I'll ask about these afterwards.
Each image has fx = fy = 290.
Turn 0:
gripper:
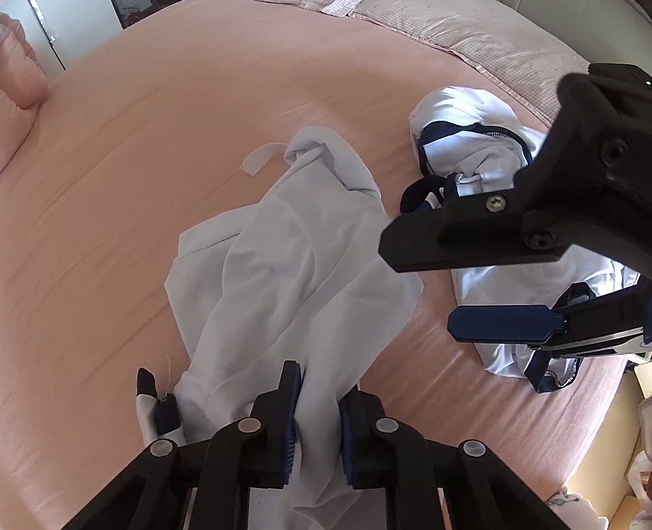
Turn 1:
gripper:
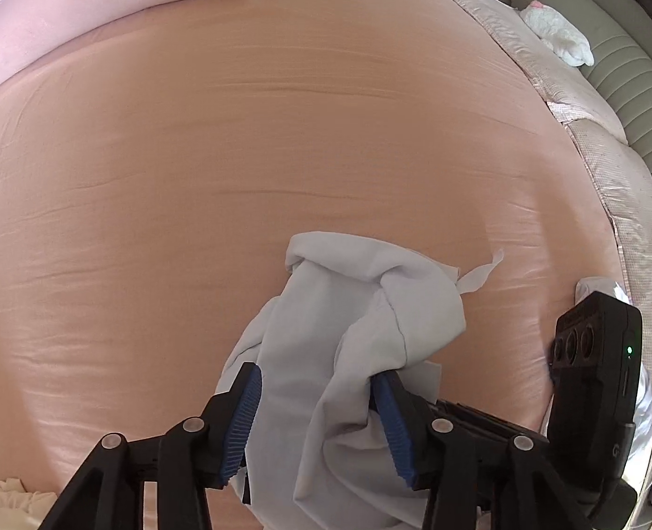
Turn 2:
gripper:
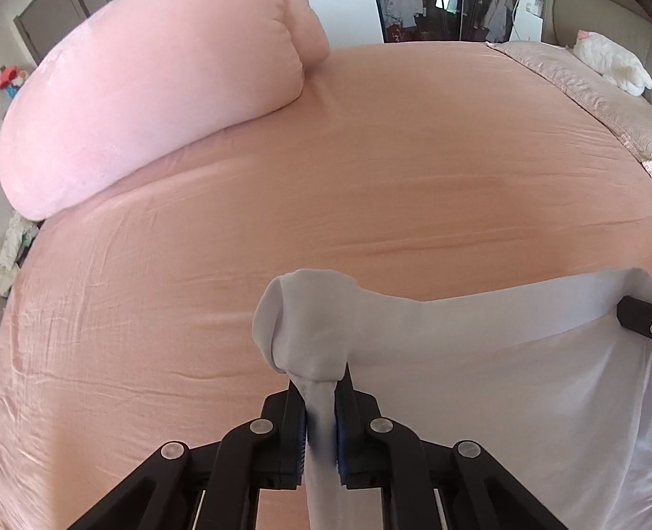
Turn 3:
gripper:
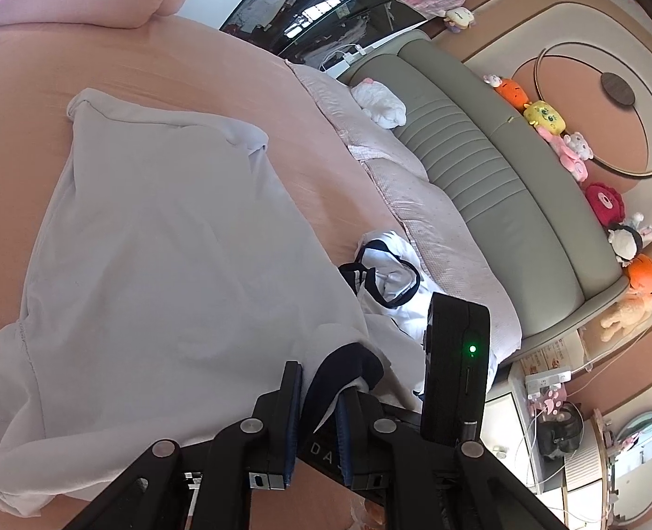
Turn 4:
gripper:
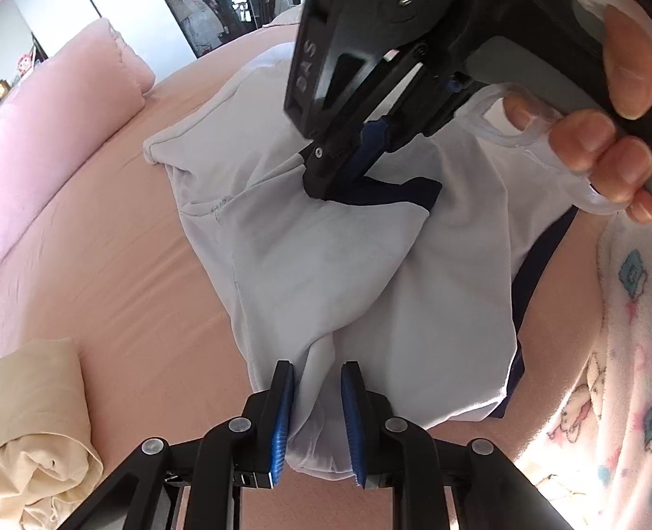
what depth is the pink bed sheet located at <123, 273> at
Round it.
Somewhere near 0.19 metres.
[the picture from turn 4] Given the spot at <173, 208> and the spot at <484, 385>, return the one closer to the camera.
It looks like the spot at <484, 385> is nearer.
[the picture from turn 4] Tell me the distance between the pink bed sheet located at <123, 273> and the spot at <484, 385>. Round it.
About 0.25 metres, straight-line.
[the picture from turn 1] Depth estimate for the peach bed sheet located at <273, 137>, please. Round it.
It's about 0.25 metres away.
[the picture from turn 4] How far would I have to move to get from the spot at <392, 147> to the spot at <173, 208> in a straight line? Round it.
I get 0.18 metres.
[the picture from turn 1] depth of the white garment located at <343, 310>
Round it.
Approximately 0.18 metres.
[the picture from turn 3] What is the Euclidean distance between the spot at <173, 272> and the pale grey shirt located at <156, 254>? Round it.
They're about 0.02 metres apart.
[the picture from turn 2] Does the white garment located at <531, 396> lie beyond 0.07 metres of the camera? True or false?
true
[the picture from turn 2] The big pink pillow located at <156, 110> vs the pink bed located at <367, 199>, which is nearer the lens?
Should be the pink bed.
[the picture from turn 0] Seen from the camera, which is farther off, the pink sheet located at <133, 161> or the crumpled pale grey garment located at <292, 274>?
The pink sheet is the more distant one.
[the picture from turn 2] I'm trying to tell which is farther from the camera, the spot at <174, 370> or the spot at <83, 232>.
It's the spot at <83, 232>.
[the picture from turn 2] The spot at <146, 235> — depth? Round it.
It's 0.35 metres away.
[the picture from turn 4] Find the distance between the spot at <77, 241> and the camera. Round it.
That's 0.25 metres.
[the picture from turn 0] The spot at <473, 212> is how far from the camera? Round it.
Depth: 0.07 metres.
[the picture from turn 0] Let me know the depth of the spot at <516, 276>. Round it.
It's roughly 0.19 metres from the lens.
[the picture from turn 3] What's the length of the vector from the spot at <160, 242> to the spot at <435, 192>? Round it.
Somewhere around 0.92 metres.
